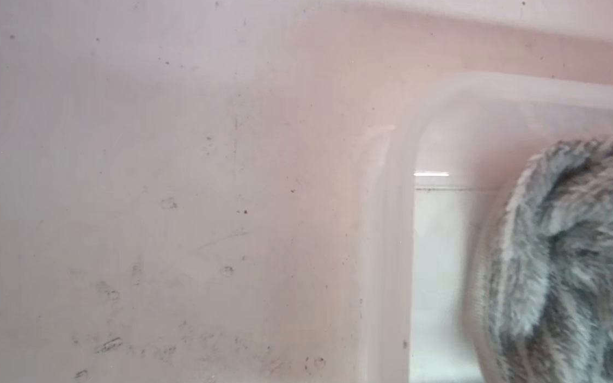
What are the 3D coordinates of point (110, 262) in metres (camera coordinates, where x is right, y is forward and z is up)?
(-0.063, 0.137, -0.023)

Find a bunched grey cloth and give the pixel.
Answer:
(598, 303)

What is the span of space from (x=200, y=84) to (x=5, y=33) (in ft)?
0.193

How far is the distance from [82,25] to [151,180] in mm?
53

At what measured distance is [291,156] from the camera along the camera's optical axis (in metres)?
0.140

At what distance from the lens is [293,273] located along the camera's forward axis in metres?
0.135

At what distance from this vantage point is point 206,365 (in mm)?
132

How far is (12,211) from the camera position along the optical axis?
0.139m

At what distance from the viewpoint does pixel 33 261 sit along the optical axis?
0.449ft

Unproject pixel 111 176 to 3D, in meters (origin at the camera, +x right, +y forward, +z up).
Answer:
(-0.062, 0.140, 0.003)

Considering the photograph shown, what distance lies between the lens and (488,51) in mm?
144

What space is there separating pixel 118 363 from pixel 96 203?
0.050 m

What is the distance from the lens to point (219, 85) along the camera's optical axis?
14.3 centimetres

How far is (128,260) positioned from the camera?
13.7 centimetres
